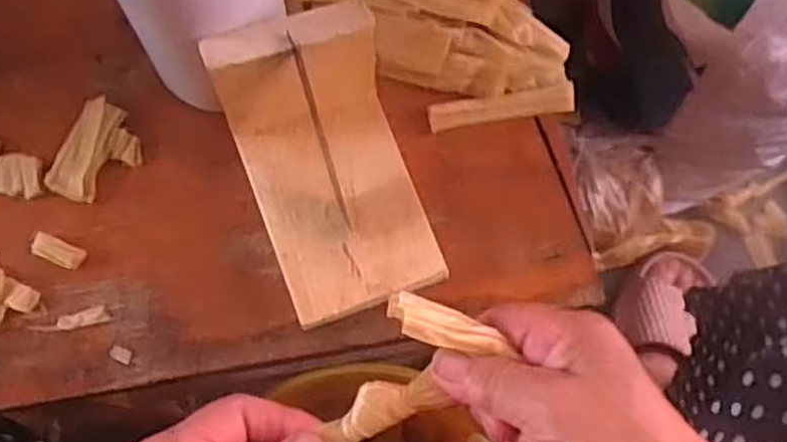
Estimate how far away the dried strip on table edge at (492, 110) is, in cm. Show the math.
Opposite edges: (427, 118), (574, 96)
Real size ≈ 7.9 cm
Apparent size = √((574 − 427)² + (118 − 96)²) = 149 px
Focal length ≈ 800 px
Depth = focal length × real size ÷ apparent size = 800 × 7.9 ÷ 149 = 42.4 cm
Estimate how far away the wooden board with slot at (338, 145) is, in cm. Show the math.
Opposite edges: (277, 17), (375, 305)
Real size ≈ 14.2 cm
Apparent size = √((375 − 277)² + (305 − 17)²) = 304 px
Depth = focal length × real size ÷ apparent size = 800 × 14.2 ÷ 304 = 37.4 cm
